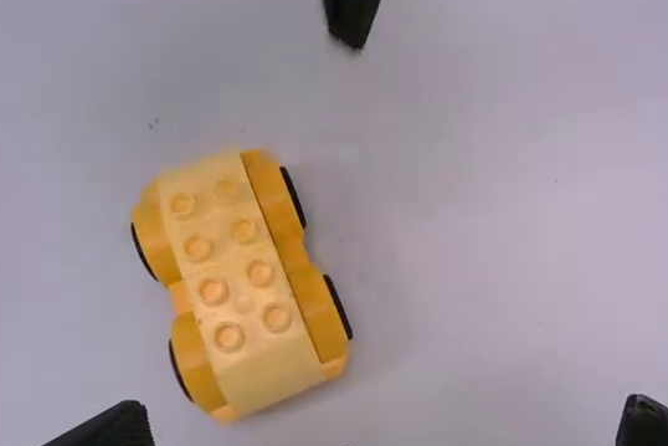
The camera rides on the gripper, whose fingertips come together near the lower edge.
Tool tip moves 10 cm along its heading. Still short of the car afterwards? Reply YES or NO.
Answer:
NO.
Should you shift left or right to be lined up with the car?
Answer:
Left.
